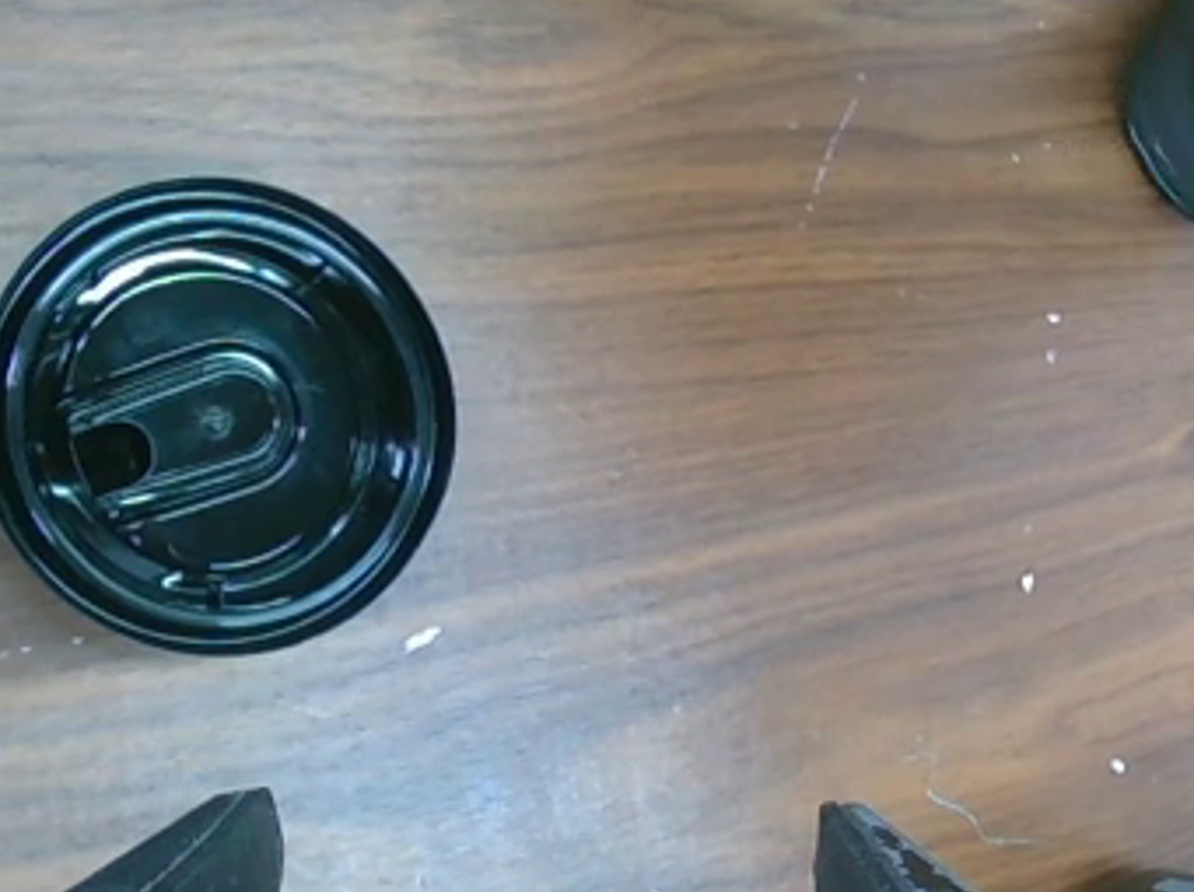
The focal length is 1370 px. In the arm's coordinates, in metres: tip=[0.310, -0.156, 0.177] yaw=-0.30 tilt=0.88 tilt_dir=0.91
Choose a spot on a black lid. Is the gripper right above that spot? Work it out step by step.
Black lid: pixel (211, 383)
Where the gripper would land: (278, 690)
Error right in the image: about -0.017 m
Error up in the image: about 0.064 m
Image right, in the arm's axes = (cos(yaw), sin(yaw)) = (cos(-0.30), sin(-0.30)) = (0.955, -0.296)
Image up, in the arm's axes = (-sin(yaw), cos(yaw)) = (0.296, 0.955)
Move = error right * image right + error up * image up = -0.017 * (0.955, -0.296) + 0.064 * (0.296, 0.955) = (0.003, 0.066) m
New position = tip + move = (0.310, -0.156) + (0.003, 0.066) = (0.313, -0.090) m
Length of the move = sqrt(0.003^2 + 0.066^2) = 0.066 m
Lined up (within 0.02 m)? 0.066 >= 0.02, so no
